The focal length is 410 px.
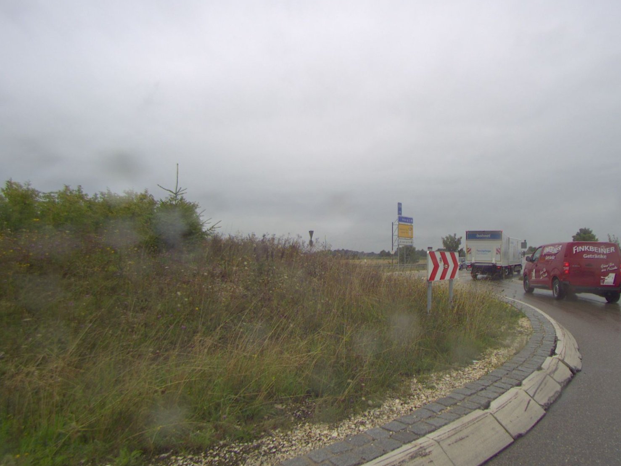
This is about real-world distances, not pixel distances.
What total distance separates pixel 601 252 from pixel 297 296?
1122 centimetres

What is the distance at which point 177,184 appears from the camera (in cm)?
808

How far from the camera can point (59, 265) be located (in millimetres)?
6236

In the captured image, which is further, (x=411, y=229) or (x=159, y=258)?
(x=411, y=229)

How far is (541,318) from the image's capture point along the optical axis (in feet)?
24.9

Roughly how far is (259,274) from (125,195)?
22.7 ft

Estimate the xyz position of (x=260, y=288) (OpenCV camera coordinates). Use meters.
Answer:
(-0.84, 0.91, 7.09)

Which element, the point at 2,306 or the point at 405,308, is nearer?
the point at 2,306

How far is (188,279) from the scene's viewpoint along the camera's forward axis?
631cm

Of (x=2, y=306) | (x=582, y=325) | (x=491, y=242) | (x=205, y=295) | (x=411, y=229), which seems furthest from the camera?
(x=411, y=229)

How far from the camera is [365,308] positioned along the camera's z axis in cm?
700

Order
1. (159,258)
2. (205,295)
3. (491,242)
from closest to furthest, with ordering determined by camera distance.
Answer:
(205,295)
(159,258)
(491,242)

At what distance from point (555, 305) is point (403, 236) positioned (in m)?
20.5

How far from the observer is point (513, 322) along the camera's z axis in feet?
23.7

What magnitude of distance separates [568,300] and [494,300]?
5338 mm

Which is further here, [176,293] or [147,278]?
[147,278]

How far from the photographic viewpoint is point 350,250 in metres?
12.6

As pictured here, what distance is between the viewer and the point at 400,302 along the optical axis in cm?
747

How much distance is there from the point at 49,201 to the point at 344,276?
23.7 feet

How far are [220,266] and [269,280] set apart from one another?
0.99m

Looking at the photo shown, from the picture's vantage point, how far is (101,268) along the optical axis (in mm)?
6297

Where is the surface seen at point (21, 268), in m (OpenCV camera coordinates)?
(-3.99, 0.47, 5.88)

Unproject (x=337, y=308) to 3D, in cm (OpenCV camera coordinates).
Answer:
(44, 117, 670)
